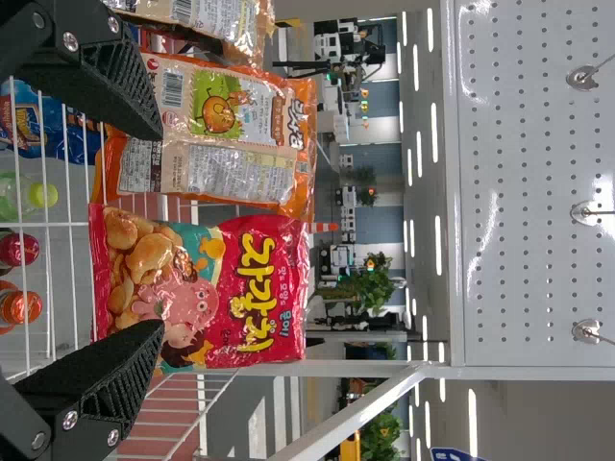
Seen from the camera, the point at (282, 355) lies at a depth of 425 mm.
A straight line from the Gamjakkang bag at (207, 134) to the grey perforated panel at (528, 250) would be 361 mm long.
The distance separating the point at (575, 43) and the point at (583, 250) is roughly 222 mm.
